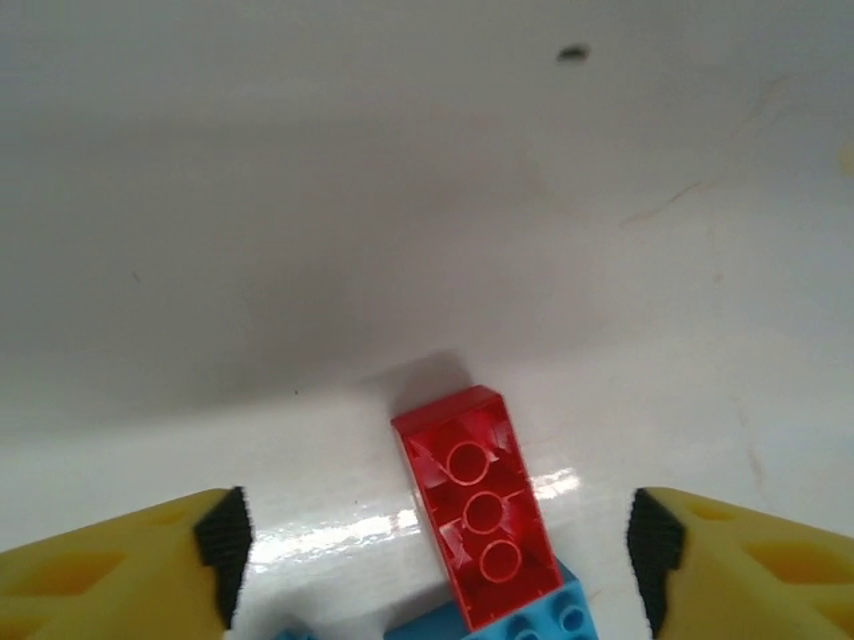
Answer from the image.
**Question:** How far from the tips of my gripper is the light blue lego seen at <567, 620>?
**Answer:** The distance from the fingertips to the light blue lego seen at <567, 620> is 0.102 metres.

**Question:** How far from the tips of my gripper is the red lego seen at <481, 520>?
**Answer:** The distance from the fingertips to the red lego seen at <481, 520> is 0.066 metres.

